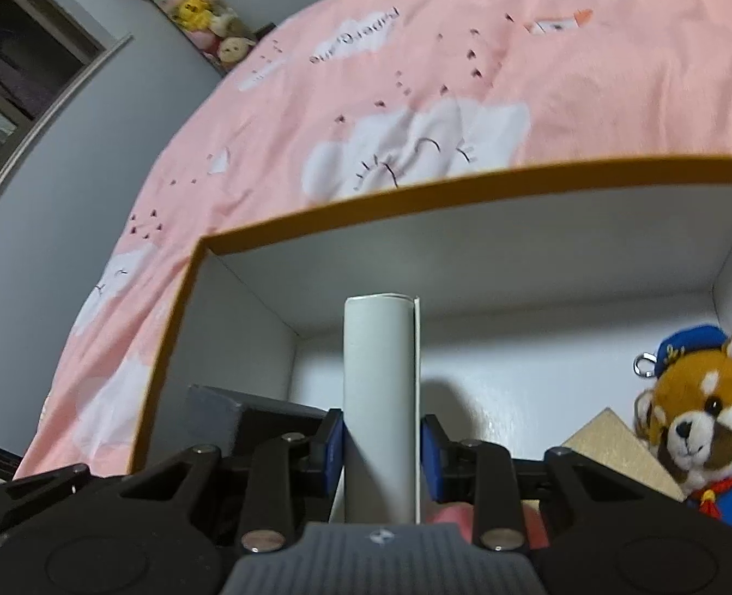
Is the pale grey-white box at pixel <380, 395> more remote from the camera than pixel <416, 150>? Write 1 for yes and 0 for no.
0
the camera and pixel <552, 43> more than 100 millimetres apart? Write 1 for yes and 0 for no.
1
Which one's further back, pixel <667, 120> or the tan wooden block at pixel <620, 455>?
pixel <667, 120>
Which is closest to the camera between pixel <94, 211> and pixel <74, 400>?
pixel <74, 400>
